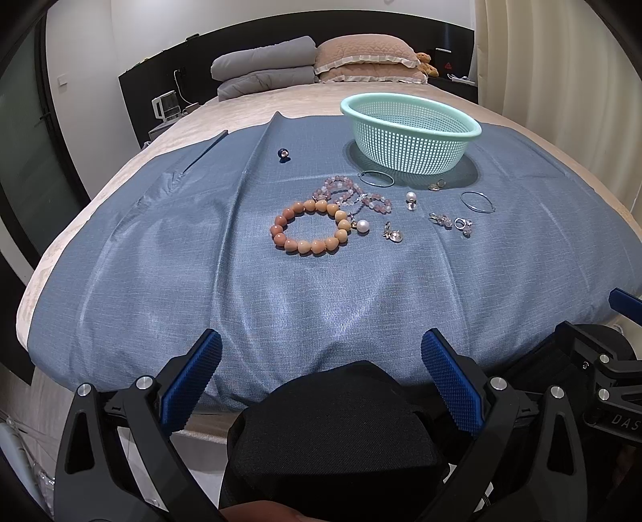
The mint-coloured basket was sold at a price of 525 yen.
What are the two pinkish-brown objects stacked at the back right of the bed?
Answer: Pillows
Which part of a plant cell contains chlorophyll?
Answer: The chloroplast
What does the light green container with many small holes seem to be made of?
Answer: It seems to be made of plastic.
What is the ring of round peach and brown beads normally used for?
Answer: It is normally worn around the wrist as a bracelet.
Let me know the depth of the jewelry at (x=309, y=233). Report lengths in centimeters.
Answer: 22.0
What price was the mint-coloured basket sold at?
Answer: 525 yen
